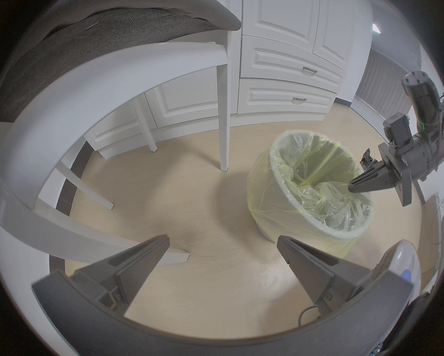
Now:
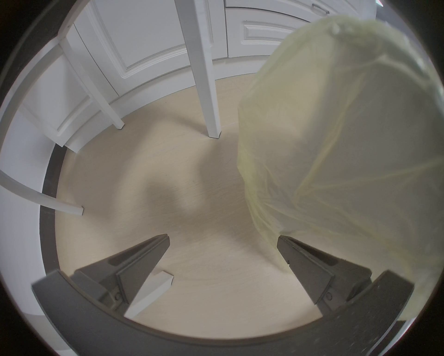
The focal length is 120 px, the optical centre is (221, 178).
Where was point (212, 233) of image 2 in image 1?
[219, 226]
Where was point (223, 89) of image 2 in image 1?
[231, 136]
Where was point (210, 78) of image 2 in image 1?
[227, 140]
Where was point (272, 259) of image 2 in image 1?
[255, 245]
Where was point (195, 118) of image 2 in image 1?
[212, 156]
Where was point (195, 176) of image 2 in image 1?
[211, 192]
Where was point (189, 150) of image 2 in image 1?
[207, 176]
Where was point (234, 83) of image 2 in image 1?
[239, 132]
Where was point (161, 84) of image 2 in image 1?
[189, 126]
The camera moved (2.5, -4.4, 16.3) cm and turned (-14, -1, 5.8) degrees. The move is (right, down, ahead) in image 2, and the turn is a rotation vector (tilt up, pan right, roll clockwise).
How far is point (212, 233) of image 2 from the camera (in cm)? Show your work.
In image 1: (219, 226)
Lens distortion: small
Corrected for the turn = (219, 226) rotated by (14, 1, -5.8) degrees = (224, 194)
Shift in y = 194 - 233 = -39 px
Pixels from centre = 194 - 178 = 16 px
Depth = (focal length × move down - pixels from centre × move ahead) / shift = (120 × (-4.4) - 16 × 16.3) / (-39) = (-528 - 260.8) / (-39) = -788.8 / (-39) = 20.2 cm
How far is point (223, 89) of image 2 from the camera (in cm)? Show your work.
In image 1: (231, 136)
Lens distortion: too large to triangulate
Estimated depth ≈ 35.8 cm
